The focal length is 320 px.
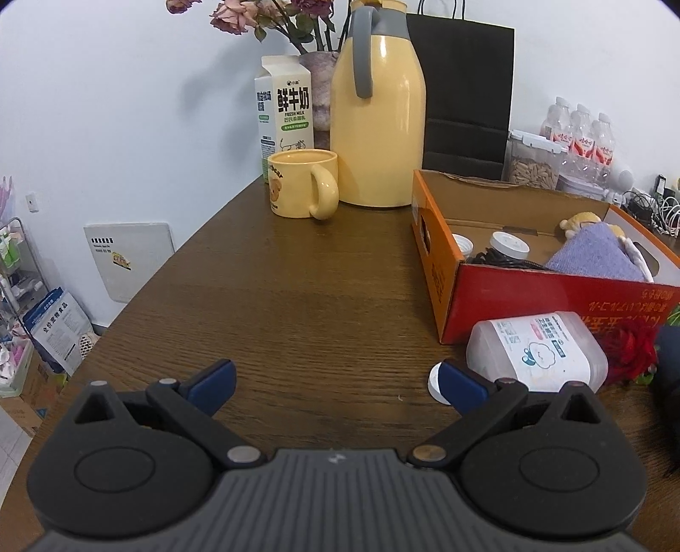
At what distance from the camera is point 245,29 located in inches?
13.66

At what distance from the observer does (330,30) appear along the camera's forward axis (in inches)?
16.33

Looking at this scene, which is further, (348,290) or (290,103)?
(290,103)

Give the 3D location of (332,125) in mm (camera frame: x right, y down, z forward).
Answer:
(-7, -226, 412)

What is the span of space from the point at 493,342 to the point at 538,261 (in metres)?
0.228

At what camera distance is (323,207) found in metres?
0.364

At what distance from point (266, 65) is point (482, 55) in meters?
0.364

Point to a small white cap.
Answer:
[435, 384]

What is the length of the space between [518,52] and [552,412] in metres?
0.719

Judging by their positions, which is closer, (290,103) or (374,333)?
(374,333)

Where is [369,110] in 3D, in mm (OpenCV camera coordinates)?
(41, -224, 364)

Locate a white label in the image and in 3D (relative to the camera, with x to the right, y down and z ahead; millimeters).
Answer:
[538, 352], at (118, 40, 157)

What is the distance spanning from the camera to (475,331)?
18.8 centimetres

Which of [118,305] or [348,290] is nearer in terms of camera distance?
[348,290]

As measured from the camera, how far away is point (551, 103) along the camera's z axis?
19.43 inches

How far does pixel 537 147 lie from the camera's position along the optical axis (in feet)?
1.451

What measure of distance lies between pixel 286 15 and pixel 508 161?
484 millimetres

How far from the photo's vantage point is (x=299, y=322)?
24.7 cm

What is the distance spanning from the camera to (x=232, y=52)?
0.536 metres
